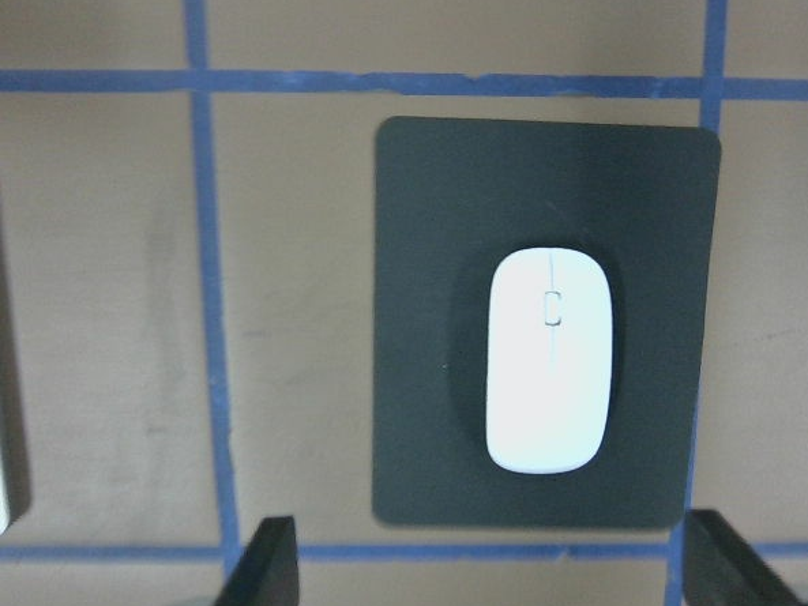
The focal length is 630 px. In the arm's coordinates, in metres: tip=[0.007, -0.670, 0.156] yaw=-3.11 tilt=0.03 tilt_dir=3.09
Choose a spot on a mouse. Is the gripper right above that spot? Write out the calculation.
Mouse: at (549, 313)
Going straight down, the gripper lands at: (455, 377)
Offset right in the image ≈ 0.042 m
Offset up in the image ≈ 0.035 m
Image right, in the arm's axes = (cos(yaw), sin(yaw)) = (cos(-3.11), sin(-3.11)) = (-1.000, -0.032)
Image up, in the arm's axes = (-sin(yaw), cos(yaw)) = (0.032, -1.000)
Move = offset right · image right + offset up · image up = 0.042 · (-1.000, -0.032) + 0.035 · (0.032, -1.000) = (-0.041, -0.036) m
New position = tip + move = (0.007, -0.670) + (-0.041, -0.036) = (-0.034, -0.706) m
Length of the move = √((-0.041)² + (-0.036)²) = 0.055 m
Lined up (within 0.02 m)? 0.055 ≥ 0.02, so no
